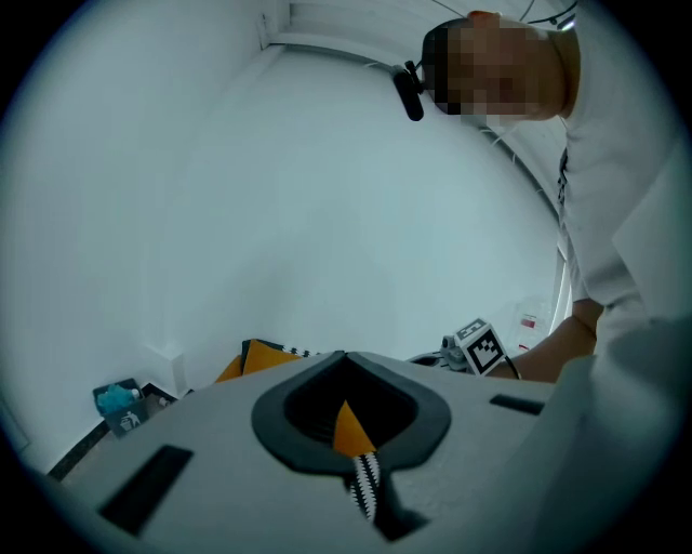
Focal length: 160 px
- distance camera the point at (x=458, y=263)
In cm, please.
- ~92.1 centimetres
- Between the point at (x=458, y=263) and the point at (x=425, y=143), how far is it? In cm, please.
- ~82.9 centimetres
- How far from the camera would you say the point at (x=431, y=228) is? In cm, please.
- ~87.5 centimetres
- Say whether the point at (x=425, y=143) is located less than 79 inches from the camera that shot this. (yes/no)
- yes
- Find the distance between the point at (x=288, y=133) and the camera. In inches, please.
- ~27.0 inches
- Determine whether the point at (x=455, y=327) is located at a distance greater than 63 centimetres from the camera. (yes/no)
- yes
